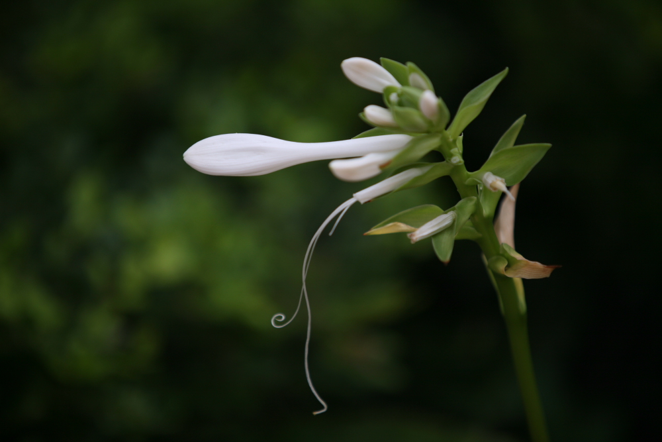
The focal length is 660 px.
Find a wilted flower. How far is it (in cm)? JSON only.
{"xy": [510, 241], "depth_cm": 29.2}
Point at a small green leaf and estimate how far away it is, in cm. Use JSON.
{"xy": [513, 162], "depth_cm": 25.1}
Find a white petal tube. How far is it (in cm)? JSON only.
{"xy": [275, 152], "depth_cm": 26.5}
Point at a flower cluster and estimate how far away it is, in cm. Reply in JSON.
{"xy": [401, 158], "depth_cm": 23.7}
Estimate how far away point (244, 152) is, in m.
0.26
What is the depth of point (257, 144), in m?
0.27
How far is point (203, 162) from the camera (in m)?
0.26
